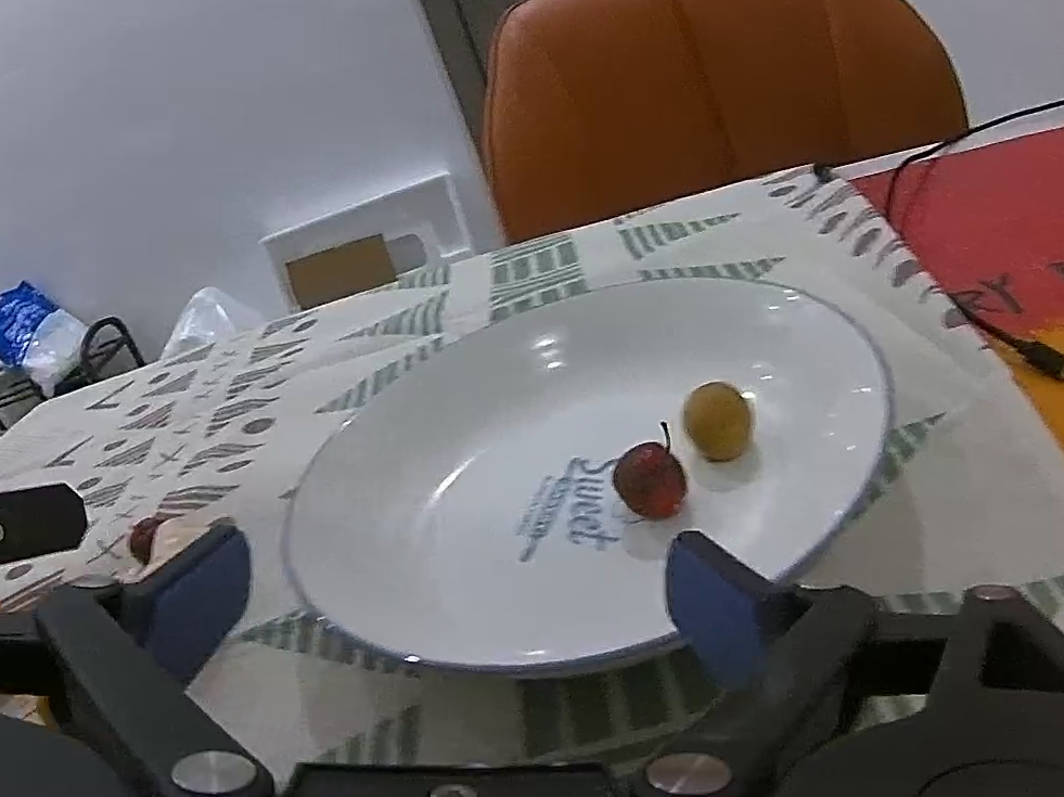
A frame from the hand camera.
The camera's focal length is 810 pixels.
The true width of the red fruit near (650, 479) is 22 mm.
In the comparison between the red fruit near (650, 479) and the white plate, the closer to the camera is the red fruit.
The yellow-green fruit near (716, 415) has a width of 25 mm.
